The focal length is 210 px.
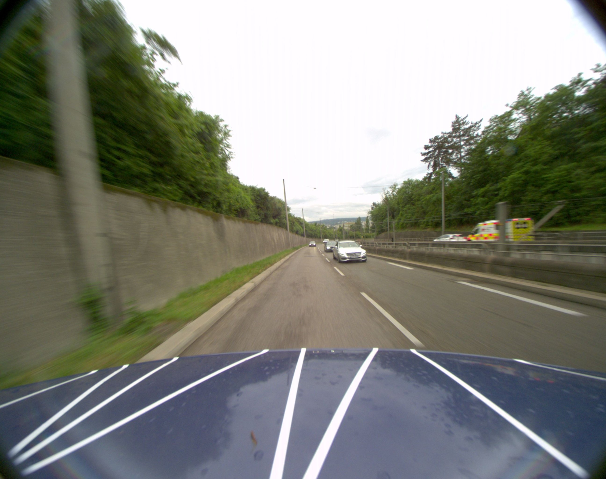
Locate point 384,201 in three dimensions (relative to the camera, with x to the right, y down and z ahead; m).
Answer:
(29.73, -14.78, 78.61)

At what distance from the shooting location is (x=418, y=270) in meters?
9.72

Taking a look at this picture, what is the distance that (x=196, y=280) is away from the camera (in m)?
6.38

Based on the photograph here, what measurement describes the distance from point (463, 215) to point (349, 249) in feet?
95.3

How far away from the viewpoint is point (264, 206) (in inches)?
954

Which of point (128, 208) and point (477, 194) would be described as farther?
point (477, 194)

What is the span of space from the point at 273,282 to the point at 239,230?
13.4ft

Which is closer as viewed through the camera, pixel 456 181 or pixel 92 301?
pixel 92 301

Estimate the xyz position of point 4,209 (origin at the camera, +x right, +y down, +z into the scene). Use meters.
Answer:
(-3.58, -0.38, 2.54)

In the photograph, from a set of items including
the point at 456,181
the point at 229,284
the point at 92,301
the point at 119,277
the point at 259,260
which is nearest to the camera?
the point at 92,301

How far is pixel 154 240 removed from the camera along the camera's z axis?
16.2 feet

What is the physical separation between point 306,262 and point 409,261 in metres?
6.56

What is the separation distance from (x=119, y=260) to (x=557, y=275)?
971cm

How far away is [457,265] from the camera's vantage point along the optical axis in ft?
27.9

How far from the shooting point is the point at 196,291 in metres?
6.08

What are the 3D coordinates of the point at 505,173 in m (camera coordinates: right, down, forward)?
(25.86, -8.74, 27.35)

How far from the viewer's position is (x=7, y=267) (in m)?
2.49

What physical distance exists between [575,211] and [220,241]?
101ft

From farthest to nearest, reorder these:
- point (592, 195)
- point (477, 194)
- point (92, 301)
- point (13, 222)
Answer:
point (477, 194) → point (592, 195) → point (92, 301) → point (13, 222)

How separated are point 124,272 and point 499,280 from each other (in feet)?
31.8

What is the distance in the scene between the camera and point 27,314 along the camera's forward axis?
102 inches

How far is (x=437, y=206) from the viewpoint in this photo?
4539cm

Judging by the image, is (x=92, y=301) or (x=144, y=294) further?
(x=144, y=294)
